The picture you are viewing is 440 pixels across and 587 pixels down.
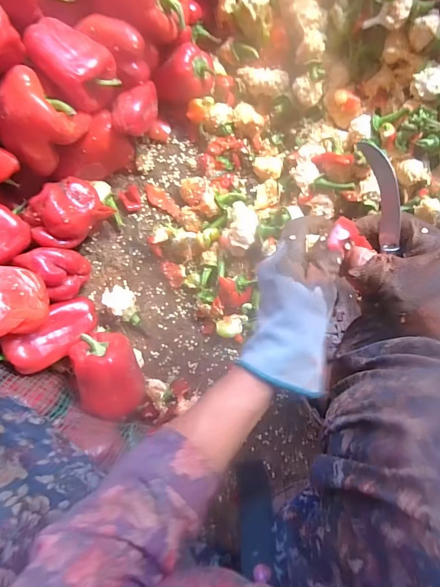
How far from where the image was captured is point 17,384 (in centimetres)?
45.1

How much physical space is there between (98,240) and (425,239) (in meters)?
0.426

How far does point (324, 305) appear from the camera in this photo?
0.890ft

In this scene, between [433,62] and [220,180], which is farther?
[220,180]

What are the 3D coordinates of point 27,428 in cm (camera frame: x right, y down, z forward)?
(-16.5, 11.5, 32.8)

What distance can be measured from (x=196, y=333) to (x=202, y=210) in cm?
17.5

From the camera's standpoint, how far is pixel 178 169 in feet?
1.696

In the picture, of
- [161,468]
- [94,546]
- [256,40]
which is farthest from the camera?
[256,40]

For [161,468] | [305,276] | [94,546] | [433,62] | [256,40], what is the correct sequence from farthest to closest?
[256,40] → [433,62] → [305,276] → [161,468] → [94,546]

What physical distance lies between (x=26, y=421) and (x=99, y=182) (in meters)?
0.311

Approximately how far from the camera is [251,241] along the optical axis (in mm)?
457

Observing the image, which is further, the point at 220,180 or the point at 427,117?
the point at 220,180

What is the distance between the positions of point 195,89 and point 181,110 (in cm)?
3.8

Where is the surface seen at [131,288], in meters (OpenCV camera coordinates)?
(-0.128, -0.009, 0.531)

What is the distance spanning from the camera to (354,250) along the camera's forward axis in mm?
284

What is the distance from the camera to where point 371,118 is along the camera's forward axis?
0.407 meters

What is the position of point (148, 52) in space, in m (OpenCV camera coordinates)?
(-0.084, -0.287, 0.416)

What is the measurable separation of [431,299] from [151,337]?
0.379 metres

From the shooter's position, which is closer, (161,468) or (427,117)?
(161,468)

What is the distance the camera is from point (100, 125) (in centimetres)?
44.8

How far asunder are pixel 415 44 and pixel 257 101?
19.4 cm

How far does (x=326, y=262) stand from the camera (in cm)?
27.8

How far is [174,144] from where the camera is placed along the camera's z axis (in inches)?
20.12
